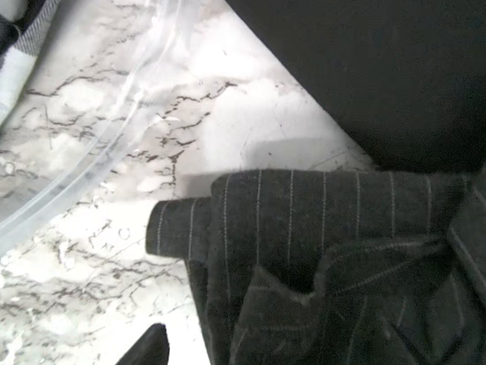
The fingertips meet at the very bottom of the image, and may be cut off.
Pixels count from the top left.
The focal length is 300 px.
Using the camera on my hand, how far up or down is the pinstriped shirt at column 363, row 284 from where I point? Up by 1.2 cm
Should the jaws be shifted right to match up with the pinstriped shirt at column 363, row 284? Answer yes or no. Yes
In gripper-forward terms, how far away is the pinstriped shirt at column 363, row 284 from the tips? 1.2 cm
